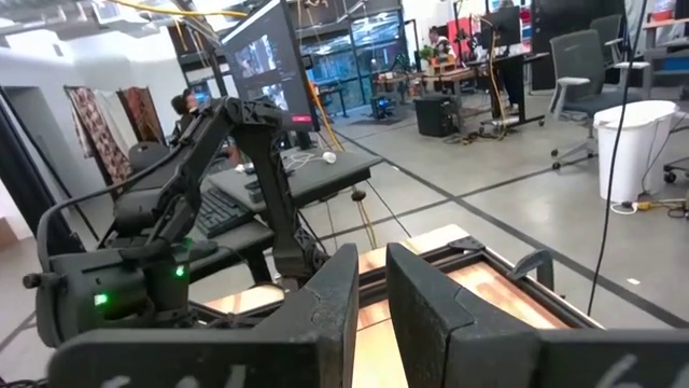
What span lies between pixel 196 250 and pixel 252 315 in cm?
28.8

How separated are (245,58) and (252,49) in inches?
2.89

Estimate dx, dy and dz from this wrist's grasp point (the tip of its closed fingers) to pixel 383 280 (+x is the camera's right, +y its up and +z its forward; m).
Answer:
(0.078, -0.157, 0.622)

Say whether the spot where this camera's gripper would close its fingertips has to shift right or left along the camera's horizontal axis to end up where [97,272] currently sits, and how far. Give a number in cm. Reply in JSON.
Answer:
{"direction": "left", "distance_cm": 22.0}

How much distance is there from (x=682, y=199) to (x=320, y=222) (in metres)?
2.549

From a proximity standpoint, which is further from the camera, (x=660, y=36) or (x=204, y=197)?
(x=660, y=36)

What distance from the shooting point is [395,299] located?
0.305ft

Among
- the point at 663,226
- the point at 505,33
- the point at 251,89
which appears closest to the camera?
the point at 251,89

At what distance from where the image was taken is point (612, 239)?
2.077 metres

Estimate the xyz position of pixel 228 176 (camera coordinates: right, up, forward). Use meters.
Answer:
(-0.436, 0.081, 1.340)

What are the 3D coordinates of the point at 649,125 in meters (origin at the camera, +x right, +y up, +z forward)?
(1.877, 0.437, 2.093)

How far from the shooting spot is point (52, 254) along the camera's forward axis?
0.533 meters

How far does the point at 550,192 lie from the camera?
109.29 inches

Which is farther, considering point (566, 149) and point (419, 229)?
point (566, 149)

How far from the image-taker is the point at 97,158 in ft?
14.508

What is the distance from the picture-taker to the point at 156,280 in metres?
0.345

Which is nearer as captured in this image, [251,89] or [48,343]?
[48,343]

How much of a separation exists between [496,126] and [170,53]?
4.818 m

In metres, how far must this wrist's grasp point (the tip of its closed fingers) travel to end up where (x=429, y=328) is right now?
0.041

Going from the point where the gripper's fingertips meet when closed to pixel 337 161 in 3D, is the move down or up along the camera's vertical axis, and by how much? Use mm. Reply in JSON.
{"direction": "up", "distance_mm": 144}

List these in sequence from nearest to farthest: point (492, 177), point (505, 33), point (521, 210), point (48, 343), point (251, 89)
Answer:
point (48, 343), point (251, 89), point (521, 210), point (492, 177), point (505, 33)

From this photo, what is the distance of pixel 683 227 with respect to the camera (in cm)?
203.5

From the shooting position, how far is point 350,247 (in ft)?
0.330

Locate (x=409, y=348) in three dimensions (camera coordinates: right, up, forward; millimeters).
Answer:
(16, -36, 82)

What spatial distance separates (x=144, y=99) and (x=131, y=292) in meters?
5.804

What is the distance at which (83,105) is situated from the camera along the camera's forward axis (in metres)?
4.388

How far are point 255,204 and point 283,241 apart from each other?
0.386m
